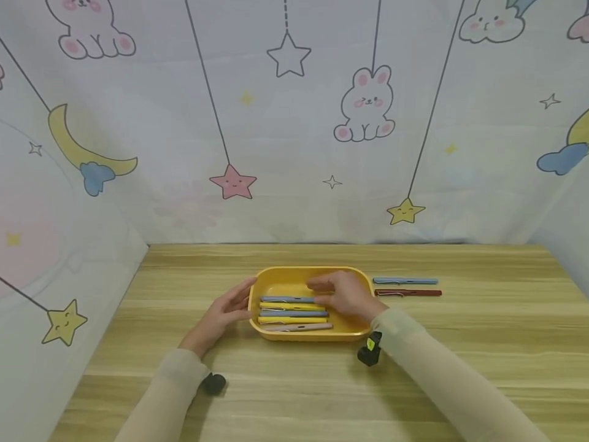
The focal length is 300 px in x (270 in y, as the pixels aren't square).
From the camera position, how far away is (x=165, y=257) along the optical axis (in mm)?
761

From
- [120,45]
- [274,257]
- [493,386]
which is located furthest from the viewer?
[274,257]

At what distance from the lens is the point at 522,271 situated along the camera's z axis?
703 mm

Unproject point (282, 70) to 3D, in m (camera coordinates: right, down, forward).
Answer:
(-0.020, -0.272, 0.488)

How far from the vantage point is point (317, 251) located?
0.769 m

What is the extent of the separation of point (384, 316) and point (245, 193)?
0.403 metres

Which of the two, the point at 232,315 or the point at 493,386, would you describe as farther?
the point at 232,315

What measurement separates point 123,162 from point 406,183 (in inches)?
23.84

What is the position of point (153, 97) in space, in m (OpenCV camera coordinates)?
(-0.254, -0.246, 0.533)

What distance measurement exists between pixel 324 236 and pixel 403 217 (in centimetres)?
19.8

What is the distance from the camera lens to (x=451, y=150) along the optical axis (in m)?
0.608

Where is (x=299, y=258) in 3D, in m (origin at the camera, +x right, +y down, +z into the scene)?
(0.011, 0.103, 0.737)

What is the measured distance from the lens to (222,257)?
2.488ft

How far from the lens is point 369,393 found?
512 mm

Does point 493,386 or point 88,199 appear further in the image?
point 88,199

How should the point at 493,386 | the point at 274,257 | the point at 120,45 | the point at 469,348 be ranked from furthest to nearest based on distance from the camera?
the point at 274,257, the point at 469,348, the point at 120,45, the point at 493,386

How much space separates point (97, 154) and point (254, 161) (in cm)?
32.2

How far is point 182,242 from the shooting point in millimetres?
788

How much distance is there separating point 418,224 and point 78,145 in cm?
77.1

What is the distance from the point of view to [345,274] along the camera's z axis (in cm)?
57.0

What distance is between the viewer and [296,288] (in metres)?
0.651

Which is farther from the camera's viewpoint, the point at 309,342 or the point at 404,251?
the point at 404,251

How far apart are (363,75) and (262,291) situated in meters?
0.494
